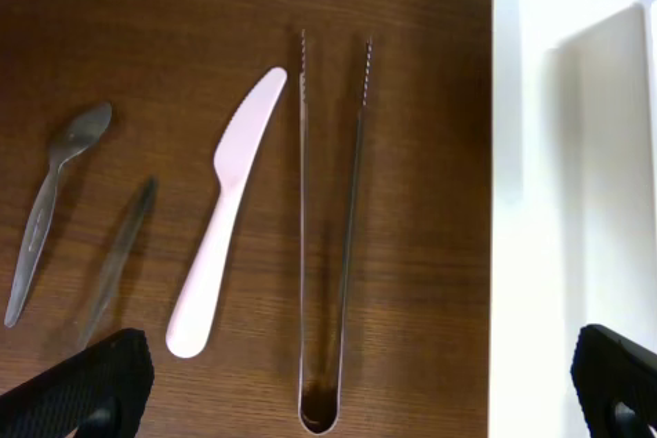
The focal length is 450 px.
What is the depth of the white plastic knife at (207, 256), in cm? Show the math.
Actual size ≈ 16.4 cm
Edges: (178, 355), (262, 77)
Size in the image = √((262 − 178)² + (355 − 77)²) = 290 px
Depth = focal length × actual size ÷ size in the image = 450 × 16.4 ÷ 290 = 25.4 cm
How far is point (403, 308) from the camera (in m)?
0.259
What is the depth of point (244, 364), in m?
0.244
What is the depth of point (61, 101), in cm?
25.8
